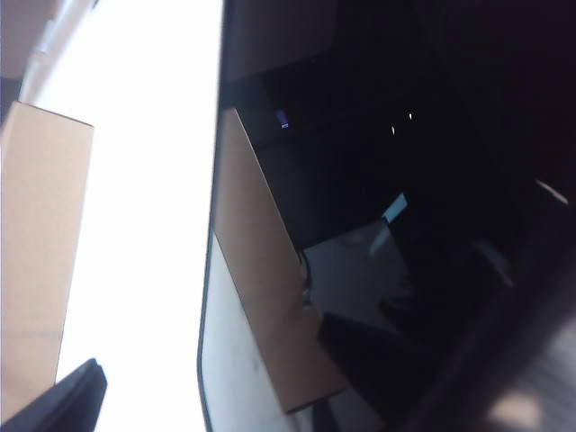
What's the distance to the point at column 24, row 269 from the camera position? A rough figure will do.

13in

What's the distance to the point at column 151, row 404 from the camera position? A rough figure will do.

8in

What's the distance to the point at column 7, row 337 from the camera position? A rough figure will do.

12in

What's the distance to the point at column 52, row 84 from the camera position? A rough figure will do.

25in

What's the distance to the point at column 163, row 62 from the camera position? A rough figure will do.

12in

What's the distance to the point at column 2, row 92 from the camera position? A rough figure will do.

37in

